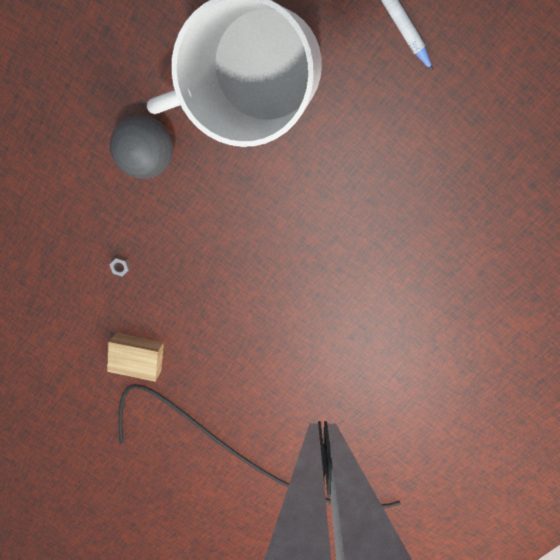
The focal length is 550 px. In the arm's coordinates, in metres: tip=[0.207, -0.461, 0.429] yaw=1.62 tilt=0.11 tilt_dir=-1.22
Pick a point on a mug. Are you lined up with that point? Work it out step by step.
Mug: at (243, 70)
Spot straight below the gripper: (339, 171)
Error right in the picture ≈ -0.079 m
Error up in the picture ≈ 0.080 m
Picture right, in the arm's axes = (cos(yaw), sin(yaw)) = (cos(1.62), sin(1.62)) = (-0.049, 0.999)
Picture up, in the arm's axes = (-sin(yaw), cos(yaw)) = (-0.999, -0.049)
Move = error right * picture right + error up * picture up = -0.079 * (-0.049, 0.999) + 0.080 * (-0.999, -0.049) = (-0.076, -0.083) m
New position = tip + move = (0.207, -0.461) + (-0.076, -0.083) = (0.131, -0.544) m
Length of the move = sqrt((-0.076)^2 + (-0.083)^2) = 0.113 m
Lined up (within 0.02 m)? 0.113 >= 0.02, so no
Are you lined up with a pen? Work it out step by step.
Pen: at (407, 30)
Spot straight below the gripper: (339, 171)
Error right in the picture ≈ 0.046 m
Error up in the picture ≈ 0.108 m
Picture right, in the arm's axes = (cos(yaw), sin(yaw)) = (cos(1.62), sin(1.62)) = (-0.049, 0.999)
Picture up, in the arm's axes = (-sin(yaw), cos(yaw)) = (-0.999, -0.049)
Move = error right * picture right + error up * picture up = 0.046 * (-0.049, 0.999) + 0.108 * (-0.999, -0.049) = (-0.110, 0.041) m
New position = tip + move = (0.207, -0.461) + (-0.110, 0.041) = (0.097, -0.420) m
Length of the move = sqrt((-0.110)^2 + 0.041^2) = 0.117 m
Lined up (within 0.02 m)? 0.117 >= 0.02, so no
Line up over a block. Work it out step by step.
Block: at (135, 356)
Spot straight below the gripper: (339, 171)
Error right in the picture ≈ -0.193 m
Error up in the picture ≈ -0.182 m
Picture right, in the arm's axes = (cos(yaw), sin(yaw)) = (cos(1.62), sin(1.62)) = (-0.049, 0.999)
Picture up, in the arm's axes = (-sin(yaw), cos(yaw)) = (-0.999, -0.049)
Move = error right * picture right + error up * picture up = -0.193 * (-0.049, 0.999) + (-0.182) * (-0.999, -0.049) = (0.191, -0.184) m
New position = tip + move = (0.207, -0.461) + (0.191, -0.184) = (0.398, -0.645) m
Length of the move = sqrt(0.191^2 + (-0.184)^2) = 0.265 m
Lined up already (within 0.02 m)? 0.265 >= 0.02, so no
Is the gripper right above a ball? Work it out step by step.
Ball: at (141, 146)
Spot straight below the gripper: (339, 171)
Error right in the picture ≈ -0.153 m
Error up in the picture ≈ 0.028 m
Picture right, in the arm's axes = (cos(yaw), sin(yaw)) = (cos(1.62), sin(1.62)) = (-0.049, 0.999)
Picture up, in the arm's axes = (-sin(yaw), cos(yaw)) = (-0.999, -0.049)
Move = error right * picture right + error up * picture up = -0.153 * (-0.049, 0.999) + 0.028 * (-0.999, -0.049) = (-0.020, -0.154) m
New position = tip + move = (0.207, -0.461) + (-0.020, -0.154) = (0.187, -0.615) m
Length of the move = sqrt((-0.020)^2 + (-0.154)^2) = 0.155 m
Lined up (within 0.02 m)? 0.155 >= 0.02, so no
